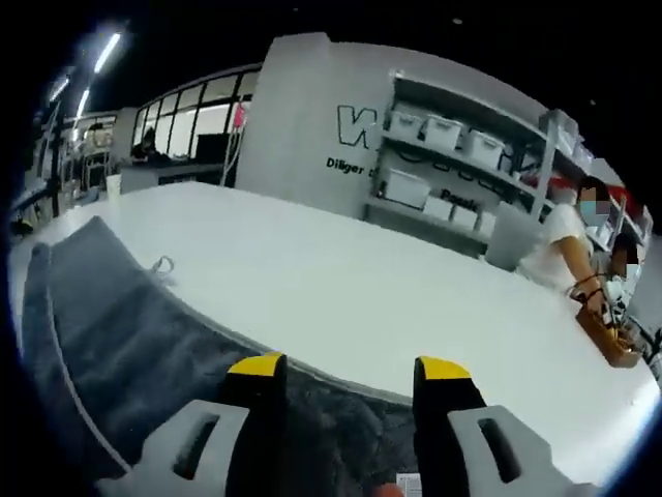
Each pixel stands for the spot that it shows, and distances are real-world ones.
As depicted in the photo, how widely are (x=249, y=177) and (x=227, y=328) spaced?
2698 mm

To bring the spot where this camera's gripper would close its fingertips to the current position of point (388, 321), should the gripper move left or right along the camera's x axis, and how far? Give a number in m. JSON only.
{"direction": "right", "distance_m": 0.043}

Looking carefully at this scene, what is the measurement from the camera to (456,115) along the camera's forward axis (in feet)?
5.60

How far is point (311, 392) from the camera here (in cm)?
14.1

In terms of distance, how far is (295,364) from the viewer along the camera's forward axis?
0.16m

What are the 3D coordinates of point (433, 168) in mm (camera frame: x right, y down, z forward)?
(948, -948, 2030)

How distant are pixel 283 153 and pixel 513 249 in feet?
7.90

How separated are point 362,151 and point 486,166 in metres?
1.30

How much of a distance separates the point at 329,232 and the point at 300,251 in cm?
14.3

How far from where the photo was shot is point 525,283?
21.83 inches

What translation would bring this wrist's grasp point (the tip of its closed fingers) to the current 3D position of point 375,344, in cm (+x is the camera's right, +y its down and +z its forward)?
(2.2, 3.4, 8.8)

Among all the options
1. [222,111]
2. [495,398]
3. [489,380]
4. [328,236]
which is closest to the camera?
[495,398]

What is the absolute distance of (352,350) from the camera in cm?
20.1

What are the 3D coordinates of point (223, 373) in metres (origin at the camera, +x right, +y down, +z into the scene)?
(-0.091, 0.087, 0.132)

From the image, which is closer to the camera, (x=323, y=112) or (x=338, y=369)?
(x=338, y=369)

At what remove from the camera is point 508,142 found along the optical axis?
1656 millimetres

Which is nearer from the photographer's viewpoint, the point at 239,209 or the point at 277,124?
the point at 239,209

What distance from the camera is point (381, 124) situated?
2.01 meters

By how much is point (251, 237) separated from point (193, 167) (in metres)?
2.35

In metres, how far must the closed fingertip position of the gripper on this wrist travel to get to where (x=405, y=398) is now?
0.07

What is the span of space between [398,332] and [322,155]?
239.3cm

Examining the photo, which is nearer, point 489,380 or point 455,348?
point 489,380

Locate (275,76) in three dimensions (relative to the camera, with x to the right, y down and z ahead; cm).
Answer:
(-82.3, -220.5, 186.7)

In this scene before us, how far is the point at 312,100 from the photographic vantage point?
6.579 feet

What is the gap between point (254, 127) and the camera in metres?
2.17

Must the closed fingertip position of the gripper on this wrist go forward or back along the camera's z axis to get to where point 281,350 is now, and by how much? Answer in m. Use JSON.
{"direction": "forward", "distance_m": 0.051}

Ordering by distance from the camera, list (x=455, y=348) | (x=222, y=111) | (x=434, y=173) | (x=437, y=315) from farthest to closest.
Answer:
1. (x=222, y=111)
2. (x=434, y=173)
3. (x=437, y=315)
4. (x=455, y=348)
